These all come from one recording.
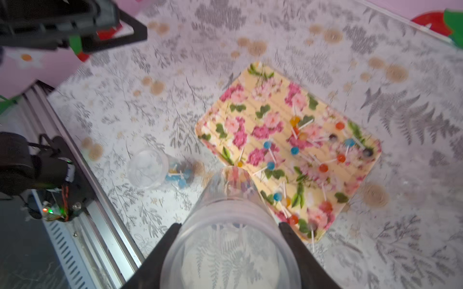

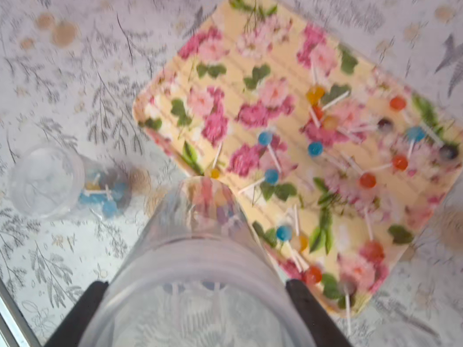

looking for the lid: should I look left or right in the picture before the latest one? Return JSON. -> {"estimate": "left"}
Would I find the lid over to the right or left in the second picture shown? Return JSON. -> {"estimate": "left"}
